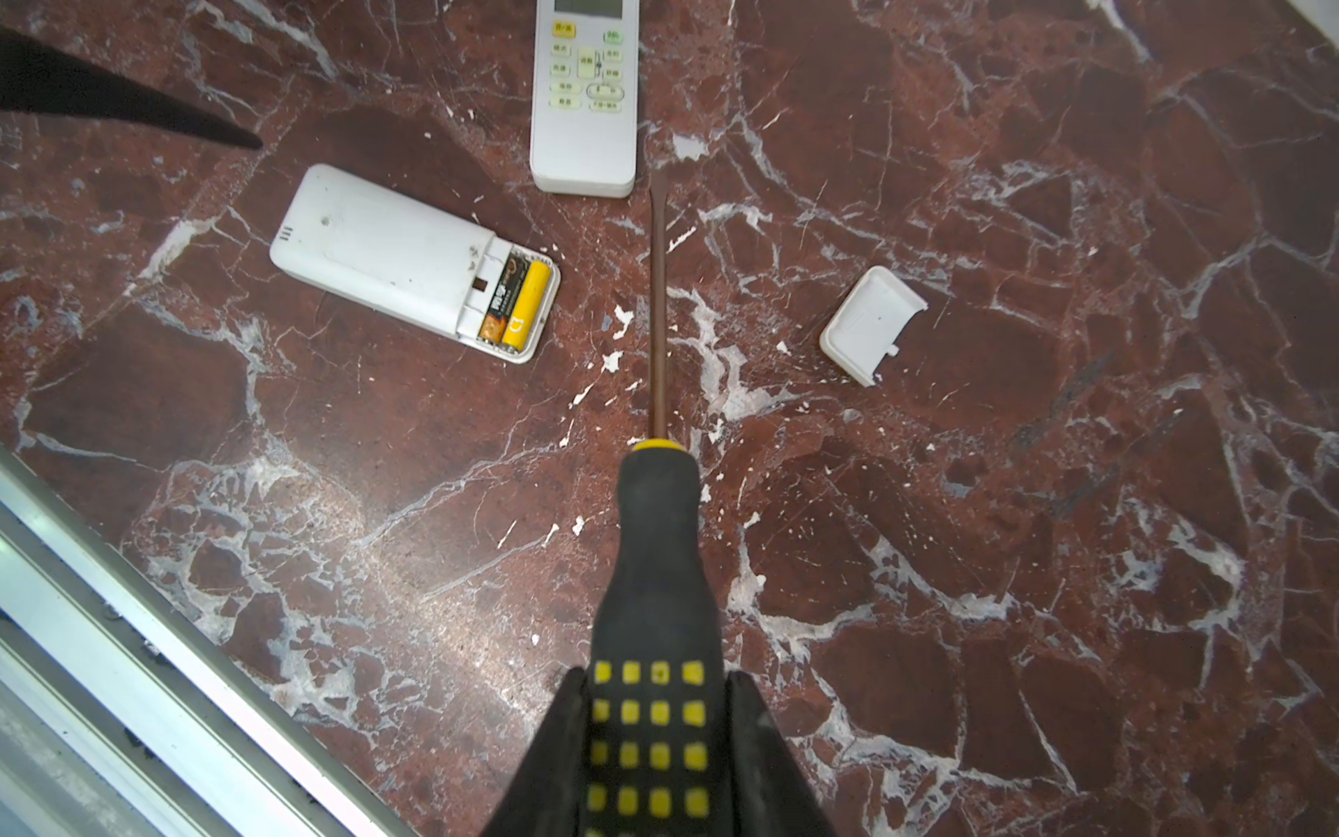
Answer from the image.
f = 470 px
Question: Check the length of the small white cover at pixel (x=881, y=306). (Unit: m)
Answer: 0.060 metres

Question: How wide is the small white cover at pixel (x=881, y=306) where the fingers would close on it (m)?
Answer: 0.036 metres

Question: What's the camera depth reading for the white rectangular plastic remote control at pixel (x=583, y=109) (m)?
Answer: 0.246 metres

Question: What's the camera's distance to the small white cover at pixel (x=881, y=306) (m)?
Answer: 0.265 metres

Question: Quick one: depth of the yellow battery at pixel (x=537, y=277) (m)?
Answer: 0.239 metres

